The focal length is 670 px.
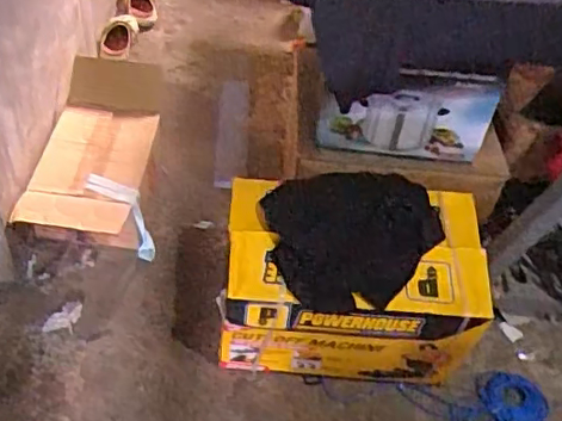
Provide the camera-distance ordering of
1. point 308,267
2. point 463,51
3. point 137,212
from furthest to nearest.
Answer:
point 137,212 → point 463,51 → point 308,267

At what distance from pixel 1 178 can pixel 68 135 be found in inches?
13.99

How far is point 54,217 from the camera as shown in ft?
5.427

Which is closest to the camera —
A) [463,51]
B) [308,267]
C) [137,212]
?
[308,267]

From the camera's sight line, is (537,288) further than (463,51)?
Yes

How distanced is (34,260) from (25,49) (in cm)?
57.6

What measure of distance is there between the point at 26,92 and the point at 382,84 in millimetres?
936

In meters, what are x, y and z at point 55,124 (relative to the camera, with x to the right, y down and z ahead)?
(-0.680, -0.259, 1.961)

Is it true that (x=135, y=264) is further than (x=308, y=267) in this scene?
Yes

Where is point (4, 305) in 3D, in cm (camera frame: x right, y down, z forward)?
(-74.3, 25.7, 173.3)

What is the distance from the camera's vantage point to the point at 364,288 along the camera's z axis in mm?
1410

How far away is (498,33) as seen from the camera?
1539 mm

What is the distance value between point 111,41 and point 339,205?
149.0 centimetres

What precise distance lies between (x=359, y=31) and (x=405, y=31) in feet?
0.331

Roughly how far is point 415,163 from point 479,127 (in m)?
0.196

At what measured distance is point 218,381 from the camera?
5.488 feet

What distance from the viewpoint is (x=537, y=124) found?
1957 mm

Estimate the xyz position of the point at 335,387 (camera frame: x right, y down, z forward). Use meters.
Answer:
(0.135, 0.443, 1.689)

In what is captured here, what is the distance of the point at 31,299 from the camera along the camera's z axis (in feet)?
5.798

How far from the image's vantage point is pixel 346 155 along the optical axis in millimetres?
1803

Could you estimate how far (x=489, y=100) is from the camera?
1.750 metres

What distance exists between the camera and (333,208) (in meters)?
1.505

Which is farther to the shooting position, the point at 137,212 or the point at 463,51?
the point at 137,212
